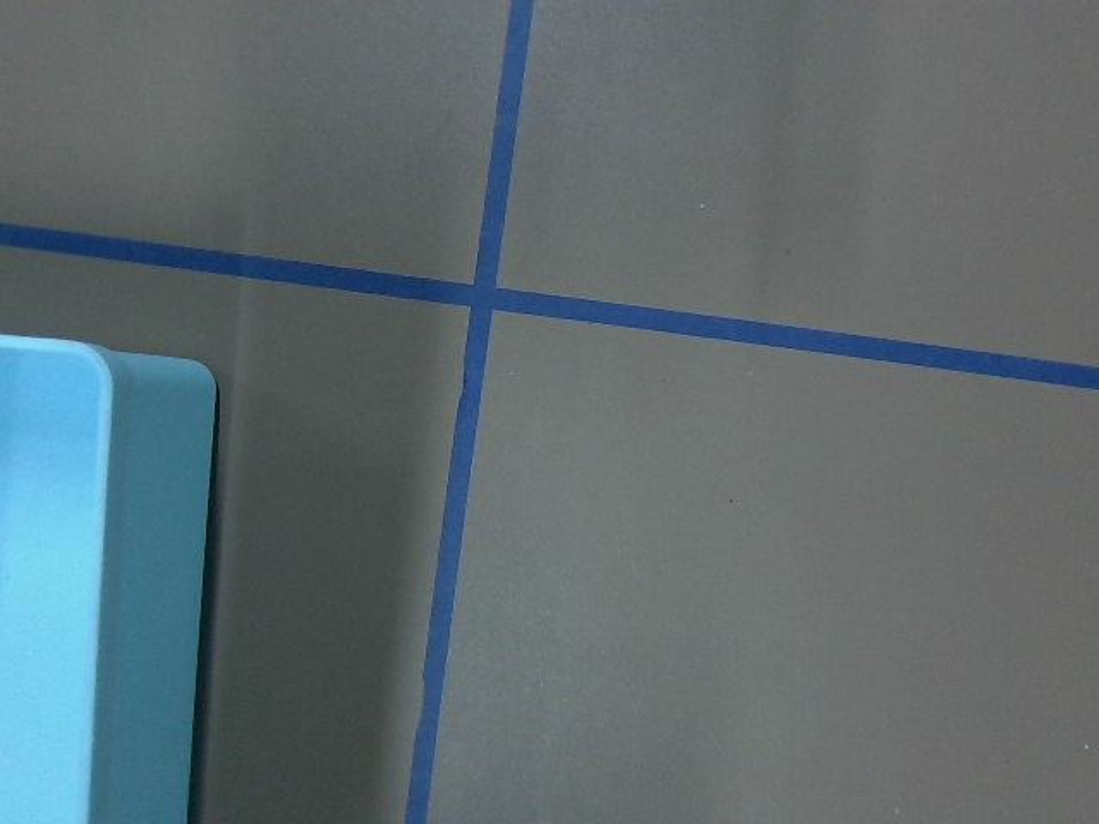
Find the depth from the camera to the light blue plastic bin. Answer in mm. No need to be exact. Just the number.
265

